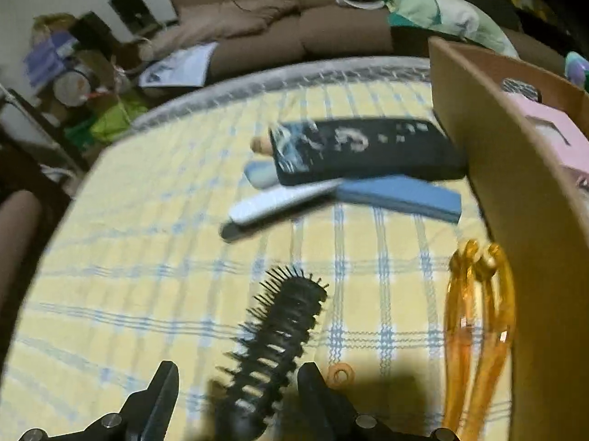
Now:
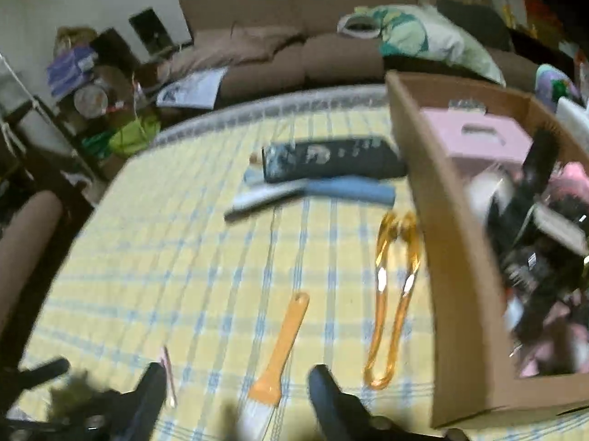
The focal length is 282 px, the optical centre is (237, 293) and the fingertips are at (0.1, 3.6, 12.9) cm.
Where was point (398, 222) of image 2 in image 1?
[482, 256]
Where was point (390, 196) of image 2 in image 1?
[455, 208]
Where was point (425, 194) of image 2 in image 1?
[505, 206]
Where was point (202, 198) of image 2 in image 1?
[189, 202]
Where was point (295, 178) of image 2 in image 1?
[322, 174]
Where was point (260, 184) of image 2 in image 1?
[271, 182]
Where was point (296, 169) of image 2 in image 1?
[323, 160]
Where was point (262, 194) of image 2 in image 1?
[275, 198]
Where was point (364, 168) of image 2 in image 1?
[412, 164]
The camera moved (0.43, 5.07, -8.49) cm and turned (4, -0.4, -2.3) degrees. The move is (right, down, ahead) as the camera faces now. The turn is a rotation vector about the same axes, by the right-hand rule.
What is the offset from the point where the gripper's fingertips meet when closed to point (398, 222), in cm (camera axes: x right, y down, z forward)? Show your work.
Match in image 1: (482, 256)
Lens distortion: too large to triangulate
Estimated depth ≈ 19.7 cm
Right of the camera ≈ 13.0 cm
Down from the camera ≈ -5.7 cm
From the fingertips = (right, down, depth) - fingertips = (13.0, -5.7, 19.7) - (0.1, 3.6, 12.9) = (12.9, -9.3, 6.8) cm
Between the fingers? no
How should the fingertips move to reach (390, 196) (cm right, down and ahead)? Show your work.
Match in image 1: (455, 208)
Lens distortion: too large to triangulate
Estimated depth ≈ 22.7 cm
Right of the camera ≈ 14.5 cm
Down from the camera ≈ -9.2 cm
From the fingertips = (right, down, depth) - fingertips = (14.5, -9.2, 22.7) - (0.1, 3.6, 12.9) = (14.4, -12.8, 9.8) cm
Between the fingers? no
